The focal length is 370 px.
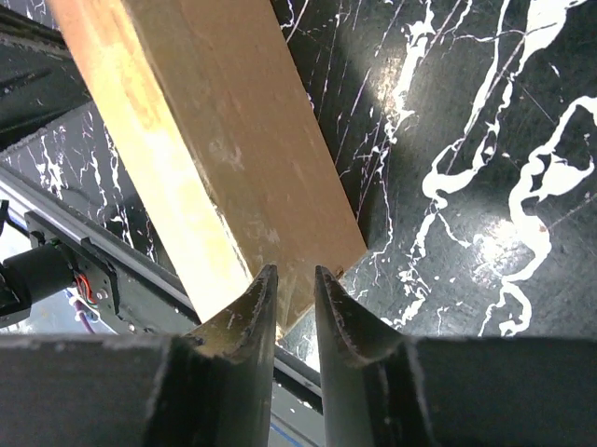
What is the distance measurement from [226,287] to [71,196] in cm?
36.5

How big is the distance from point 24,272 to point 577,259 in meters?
0.519

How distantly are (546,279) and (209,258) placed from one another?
156mm

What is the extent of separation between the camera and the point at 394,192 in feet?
0.650

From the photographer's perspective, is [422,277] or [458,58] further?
[422,277]

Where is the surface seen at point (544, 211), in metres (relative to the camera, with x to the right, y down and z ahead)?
(0.108, -0.007, 0.162)

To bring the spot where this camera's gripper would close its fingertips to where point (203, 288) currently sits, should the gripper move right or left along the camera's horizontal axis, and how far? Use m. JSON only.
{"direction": "left", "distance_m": 0.042}

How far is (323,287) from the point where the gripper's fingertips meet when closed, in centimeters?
3.5

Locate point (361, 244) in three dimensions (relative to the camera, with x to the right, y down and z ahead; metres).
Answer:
(0.035, 0.010, 0.218)

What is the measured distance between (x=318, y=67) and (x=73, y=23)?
11.3 cm

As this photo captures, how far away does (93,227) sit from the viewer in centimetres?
42.2

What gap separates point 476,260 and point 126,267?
0.371 metres

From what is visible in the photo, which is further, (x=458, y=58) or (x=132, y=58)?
(x=458, y=58)

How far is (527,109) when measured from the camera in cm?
15.1

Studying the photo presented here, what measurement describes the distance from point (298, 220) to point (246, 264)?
0.039m

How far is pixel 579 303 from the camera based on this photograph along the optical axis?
0.167m

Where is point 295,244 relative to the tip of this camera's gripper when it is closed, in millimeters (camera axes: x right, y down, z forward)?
(-1, -12, 18)

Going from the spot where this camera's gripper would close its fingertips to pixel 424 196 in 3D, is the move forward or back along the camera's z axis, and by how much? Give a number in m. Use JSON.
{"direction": "forward", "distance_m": 0.041}

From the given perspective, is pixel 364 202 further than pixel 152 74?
Yes

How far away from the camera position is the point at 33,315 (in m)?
0.666

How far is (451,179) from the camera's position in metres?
0.179

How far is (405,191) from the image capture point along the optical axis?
0.638ft

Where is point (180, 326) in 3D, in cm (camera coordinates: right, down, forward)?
(-12.9, 10.5, 38.6)

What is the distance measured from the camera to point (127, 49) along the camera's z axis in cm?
13.4

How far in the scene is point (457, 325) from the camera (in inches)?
8.12

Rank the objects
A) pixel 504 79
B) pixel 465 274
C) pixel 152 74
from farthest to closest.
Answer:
pixel 465 274, pixel 504 79, pixel 152 74

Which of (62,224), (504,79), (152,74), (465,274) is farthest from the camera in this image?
(62,224)
